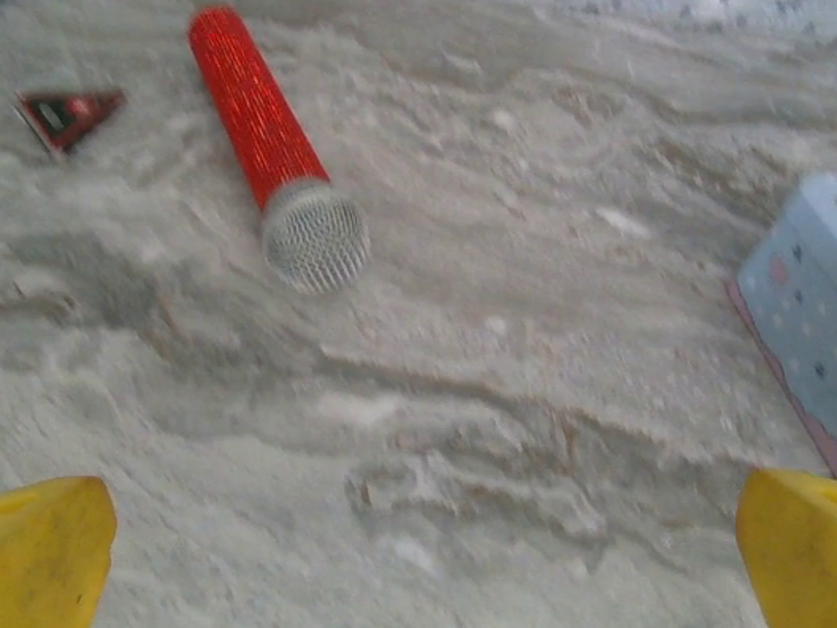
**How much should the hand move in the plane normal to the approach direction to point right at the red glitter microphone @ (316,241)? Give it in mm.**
left: 47 mm and down: 36 mm

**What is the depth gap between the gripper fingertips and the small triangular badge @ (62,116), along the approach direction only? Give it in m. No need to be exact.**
about 0.30 m

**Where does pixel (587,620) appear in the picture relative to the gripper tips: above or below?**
below

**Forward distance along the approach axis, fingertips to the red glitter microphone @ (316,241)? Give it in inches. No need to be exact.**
about 7 in

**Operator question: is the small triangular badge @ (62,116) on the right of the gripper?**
no

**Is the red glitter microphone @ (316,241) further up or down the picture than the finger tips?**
up

